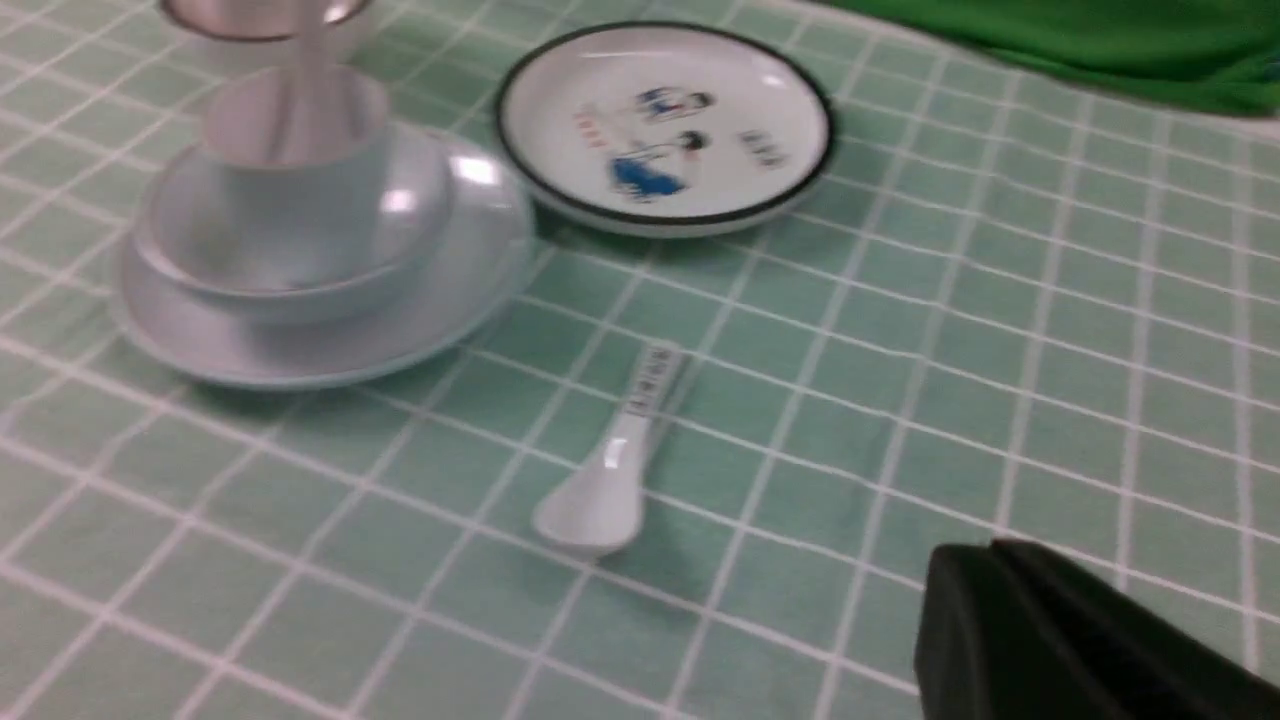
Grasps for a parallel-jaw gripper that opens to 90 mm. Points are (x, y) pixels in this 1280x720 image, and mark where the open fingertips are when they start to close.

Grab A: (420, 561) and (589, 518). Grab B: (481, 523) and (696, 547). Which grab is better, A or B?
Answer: B

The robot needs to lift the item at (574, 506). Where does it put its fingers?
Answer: [[484, 544], [696, 478]]

